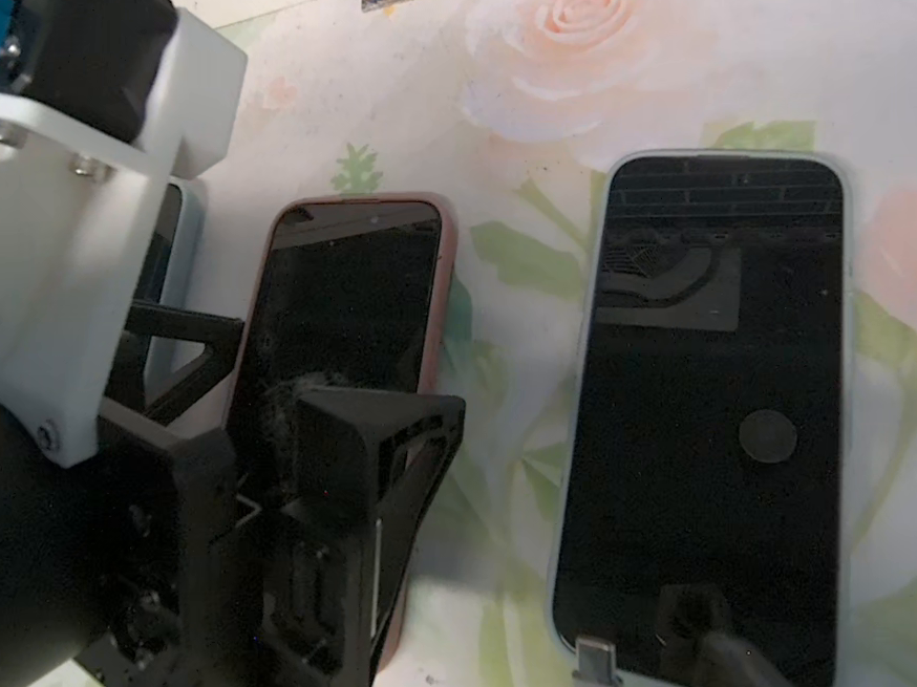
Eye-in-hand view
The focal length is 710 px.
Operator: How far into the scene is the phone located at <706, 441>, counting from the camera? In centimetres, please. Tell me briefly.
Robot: In camera coordinates, the phone located at <706, 441> has a depth of 20.1 centimetres.
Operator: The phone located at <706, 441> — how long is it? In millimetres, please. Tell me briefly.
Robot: The estimate for the length of the phone located at <706, 441> is 144 millimetres.
